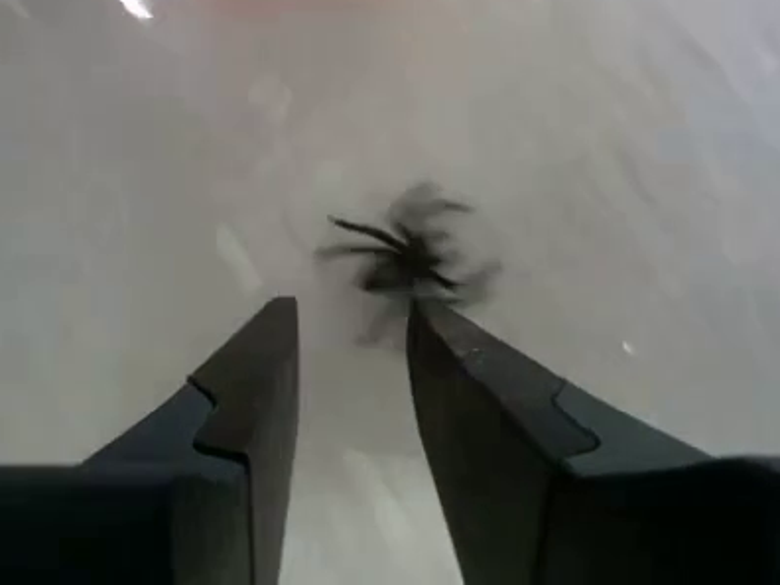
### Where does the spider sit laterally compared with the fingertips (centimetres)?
Right 1.0 centimeters.

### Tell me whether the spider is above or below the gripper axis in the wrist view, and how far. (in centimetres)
Up 0.5 centimeters.

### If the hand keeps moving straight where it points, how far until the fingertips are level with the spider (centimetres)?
Roughly 2.2 centimeters.

